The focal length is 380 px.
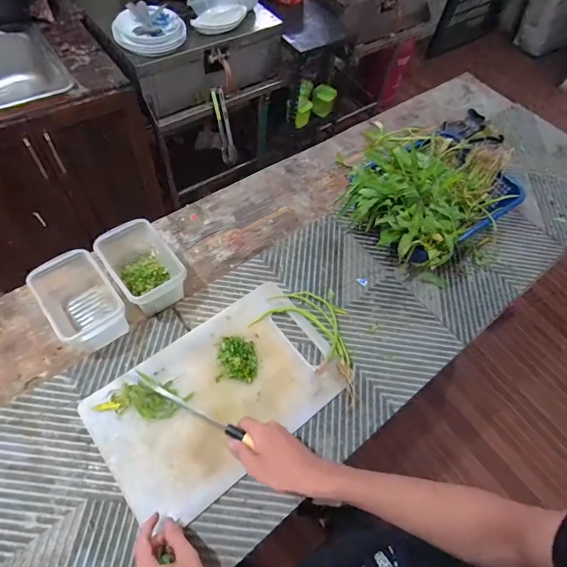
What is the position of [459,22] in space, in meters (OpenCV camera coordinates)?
(1.046, -1.557, 2.261)

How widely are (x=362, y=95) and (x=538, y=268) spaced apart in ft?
4.84

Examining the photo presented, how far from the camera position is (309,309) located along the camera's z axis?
28.69 inches

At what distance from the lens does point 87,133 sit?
119.9 centimetres

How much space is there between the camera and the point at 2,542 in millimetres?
520

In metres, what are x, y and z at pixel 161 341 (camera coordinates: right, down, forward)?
(-0.219, 0.104, 0.681)

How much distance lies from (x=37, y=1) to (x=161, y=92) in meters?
0.46

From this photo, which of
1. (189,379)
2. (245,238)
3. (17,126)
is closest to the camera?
(189,379)

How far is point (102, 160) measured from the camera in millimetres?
1273

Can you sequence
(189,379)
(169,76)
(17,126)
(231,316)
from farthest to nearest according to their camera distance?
(169,76) → (17,126) → (231,316) → (189,379)

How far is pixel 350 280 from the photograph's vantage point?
2.552 feet

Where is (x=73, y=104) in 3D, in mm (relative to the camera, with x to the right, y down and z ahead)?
(-619, -529, 1119)

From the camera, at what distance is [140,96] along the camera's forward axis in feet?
4.17

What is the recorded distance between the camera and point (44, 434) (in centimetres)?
58.9

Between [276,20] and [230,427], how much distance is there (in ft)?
4.60

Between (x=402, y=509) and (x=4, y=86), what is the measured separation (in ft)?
5.72

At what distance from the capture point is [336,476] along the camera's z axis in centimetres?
48.4

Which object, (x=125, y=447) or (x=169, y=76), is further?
(x=169, y=76)

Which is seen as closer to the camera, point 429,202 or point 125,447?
point 125,447

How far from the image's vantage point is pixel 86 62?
1.19 metres

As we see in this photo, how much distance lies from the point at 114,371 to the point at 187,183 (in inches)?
71.25

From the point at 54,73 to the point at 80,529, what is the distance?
50.73 inches

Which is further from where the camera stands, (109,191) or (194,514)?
(109,191)
